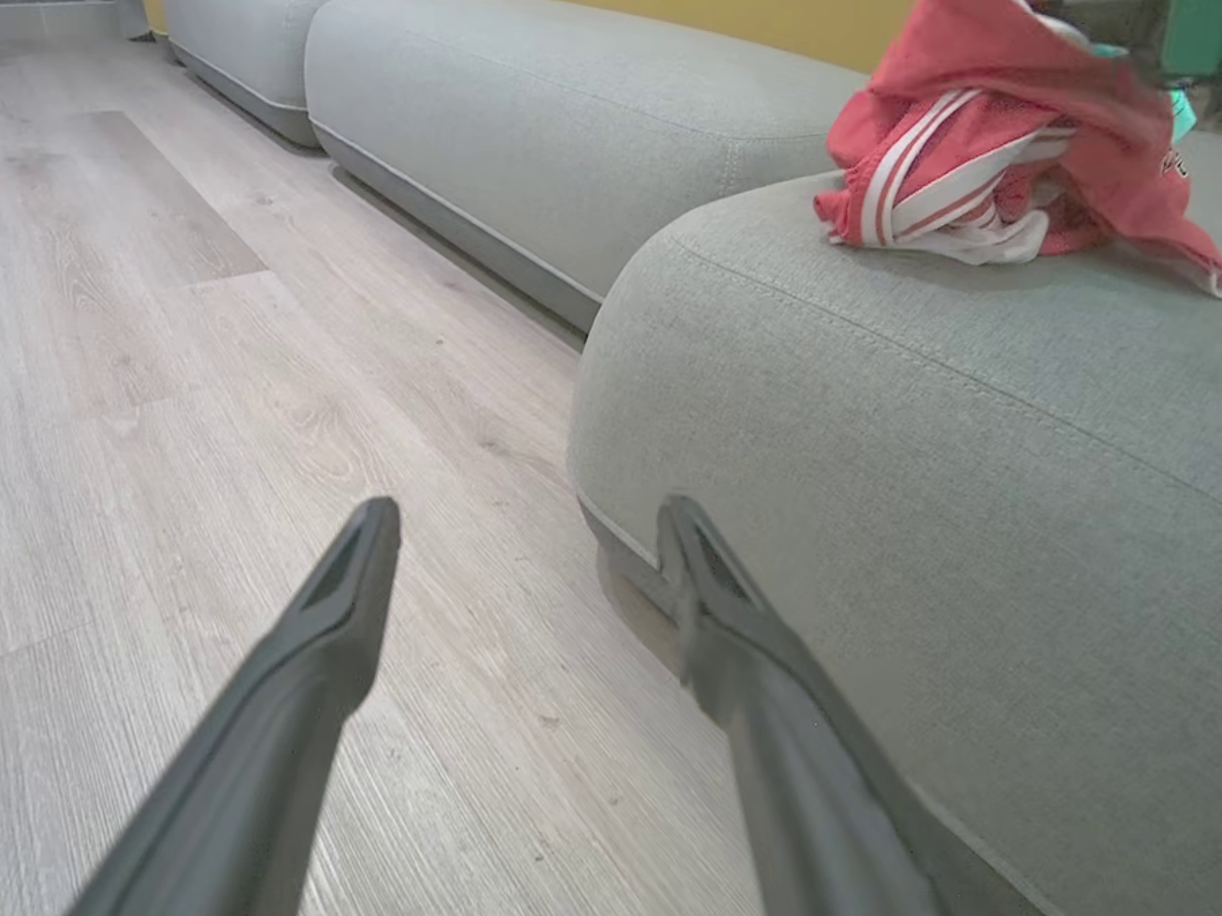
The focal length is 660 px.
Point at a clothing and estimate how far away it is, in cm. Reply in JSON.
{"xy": [982, 162], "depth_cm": 32.7}
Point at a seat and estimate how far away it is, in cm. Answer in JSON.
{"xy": [1036, 538], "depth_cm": 29.3}
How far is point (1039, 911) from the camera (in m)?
0.334
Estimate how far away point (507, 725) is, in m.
0.513
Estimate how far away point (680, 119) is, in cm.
71.6
